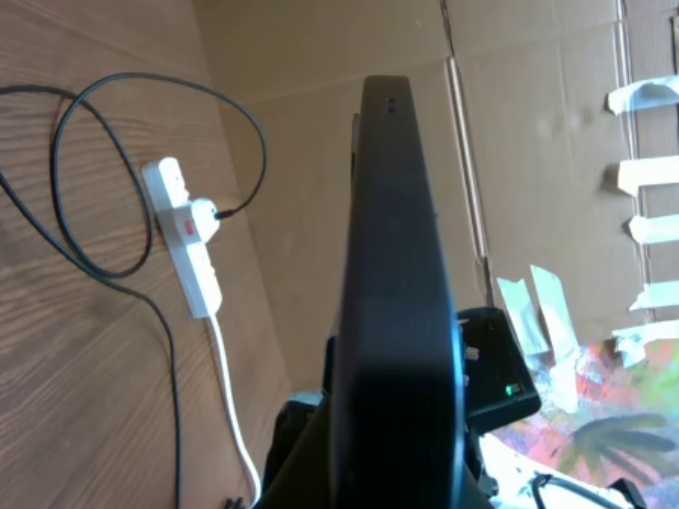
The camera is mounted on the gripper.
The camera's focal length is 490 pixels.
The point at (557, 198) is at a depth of 0.915 m.
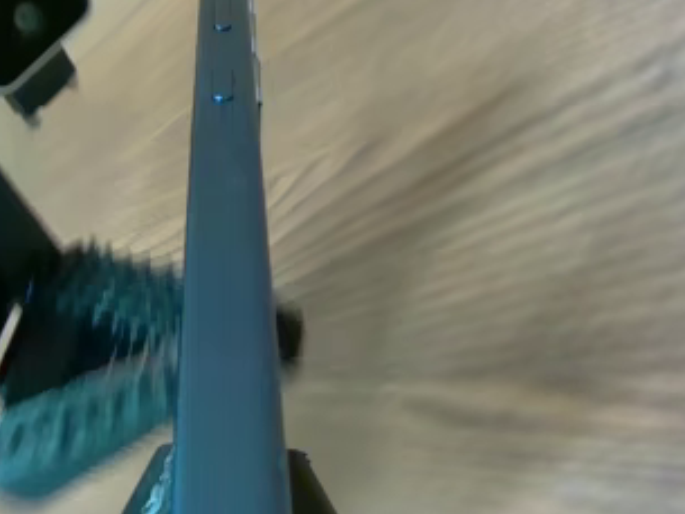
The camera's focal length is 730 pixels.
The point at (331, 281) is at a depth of 0.362 m.
